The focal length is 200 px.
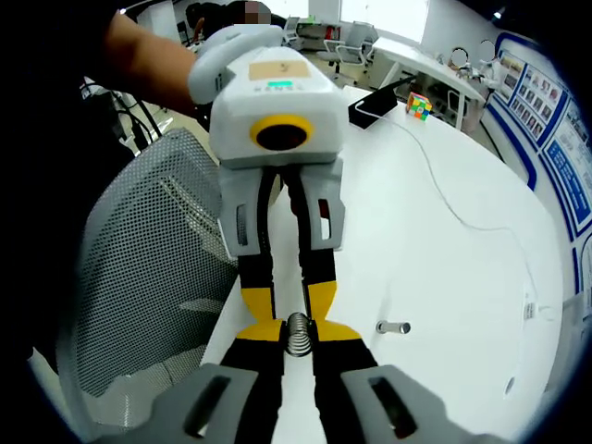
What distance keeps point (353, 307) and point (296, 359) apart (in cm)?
9.0

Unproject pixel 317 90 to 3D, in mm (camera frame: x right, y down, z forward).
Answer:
(7, -52, 60)

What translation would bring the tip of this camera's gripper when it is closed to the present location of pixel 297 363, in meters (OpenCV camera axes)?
(-0.006, 0.090, 0.056)

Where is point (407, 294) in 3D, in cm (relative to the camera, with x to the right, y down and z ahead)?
(13.9, 8.6, 21.3)

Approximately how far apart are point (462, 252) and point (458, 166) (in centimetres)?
23.2

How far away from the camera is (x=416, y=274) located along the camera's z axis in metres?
0.224

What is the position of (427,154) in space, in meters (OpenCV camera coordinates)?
(0.278, -0.161, 0.334)

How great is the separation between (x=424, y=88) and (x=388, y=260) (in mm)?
2742

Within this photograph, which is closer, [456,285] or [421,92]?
[456,285]

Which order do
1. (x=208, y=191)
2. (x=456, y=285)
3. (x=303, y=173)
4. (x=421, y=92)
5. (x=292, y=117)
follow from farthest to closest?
(x=421, y=92), (x=456, y=285), (x=208, y=191), (x=303, y=173), (x=292, y=117)

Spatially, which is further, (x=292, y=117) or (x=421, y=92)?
(x=421, y=92)

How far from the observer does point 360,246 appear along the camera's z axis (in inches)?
9.58

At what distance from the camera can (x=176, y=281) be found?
19.9 cm

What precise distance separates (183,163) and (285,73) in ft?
0.464

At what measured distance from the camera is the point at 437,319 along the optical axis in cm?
19.4

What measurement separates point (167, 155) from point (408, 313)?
318 millimetres

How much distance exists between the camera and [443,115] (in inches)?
57.93

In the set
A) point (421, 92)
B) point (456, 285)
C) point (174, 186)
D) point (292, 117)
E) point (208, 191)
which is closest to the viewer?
point (292, 117)

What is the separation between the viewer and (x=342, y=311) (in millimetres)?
208

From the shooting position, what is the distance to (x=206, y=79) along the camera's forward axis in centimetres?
6.7

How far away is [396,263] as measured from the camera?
23.3 cm

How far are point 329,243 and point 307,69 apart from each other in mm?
102

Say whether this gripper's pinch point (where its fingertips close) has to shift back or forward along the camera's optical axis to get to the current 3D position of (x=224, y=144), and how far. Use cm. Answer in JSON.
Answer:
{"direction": "back", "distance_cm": 4.3}

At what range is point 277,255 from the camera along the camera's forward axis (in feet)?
0.784

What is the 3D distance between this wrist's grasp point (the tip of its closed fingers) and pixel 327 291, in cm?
2.4

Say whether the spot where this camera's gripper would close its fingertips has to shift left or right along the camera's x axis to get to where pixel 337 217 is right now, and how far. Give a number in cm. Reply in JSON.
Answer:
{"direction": "right", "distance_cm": 2.1}

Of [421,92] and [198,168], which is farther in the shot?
[421,92]
